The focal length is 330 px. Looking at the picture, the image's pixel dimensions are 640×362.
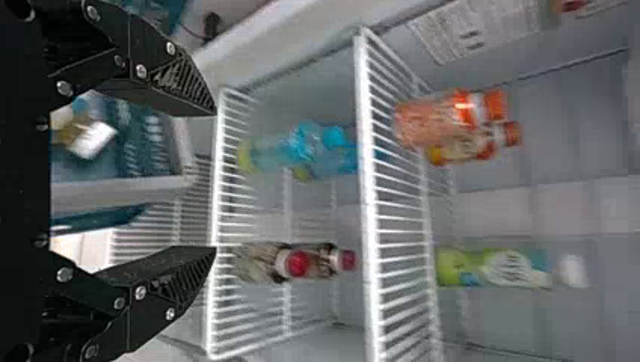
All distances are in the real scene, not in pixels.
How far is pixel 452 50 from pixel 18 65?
0.520 meters

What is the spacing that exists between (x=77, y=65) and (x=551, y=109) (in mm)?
667

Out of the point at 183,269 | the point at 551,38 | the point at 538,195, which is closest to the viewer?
the point at 183,269

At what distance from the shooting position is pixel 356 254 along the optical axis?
29.49 inches

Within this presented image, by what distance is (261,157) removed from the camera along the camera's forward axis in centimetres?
54.4

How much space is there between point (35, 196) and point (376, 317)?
32.7cm

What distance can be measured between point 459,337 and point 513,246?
18.9 cm

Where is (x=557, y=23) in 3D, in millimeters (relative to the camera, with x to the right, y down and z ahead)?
(310, -209, 433)

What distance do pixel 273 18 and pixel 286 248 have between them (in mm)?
329

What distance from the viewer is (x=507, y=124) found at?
0.476 metres

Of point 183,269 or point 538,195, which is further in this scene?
point 538,195

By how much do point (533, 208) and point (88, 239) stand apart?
3.310ft

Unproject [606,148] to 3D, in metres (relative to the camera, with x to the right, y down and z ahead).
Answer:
(0.445, -0.049, 0.514)

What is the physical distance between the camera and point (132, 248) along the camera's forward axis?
2.810ft

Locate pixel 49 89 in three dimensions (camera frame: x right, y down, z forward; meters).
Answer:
(-0.073, -0.024, 0.085)

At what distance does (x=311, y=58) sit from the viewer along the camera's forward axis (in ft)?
1.665

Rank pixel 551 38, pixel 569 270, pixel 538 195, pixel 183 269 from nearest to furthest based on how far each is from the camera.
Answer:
pixel 183 269 < pixel 569 270 < pixel 551 38 < pixel 538 195

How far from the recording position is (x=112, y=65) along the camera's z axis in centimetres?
10.9

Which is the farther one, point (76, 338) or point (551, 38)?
point (551, 38)

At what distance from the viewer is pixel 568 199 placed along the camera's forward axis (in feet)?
1.725

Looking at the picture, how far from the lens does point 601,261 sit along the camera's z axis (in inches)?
19.91

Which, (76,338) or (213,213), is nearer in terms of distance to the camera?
(76,338)

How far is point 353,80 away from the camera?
57.4 centimetres
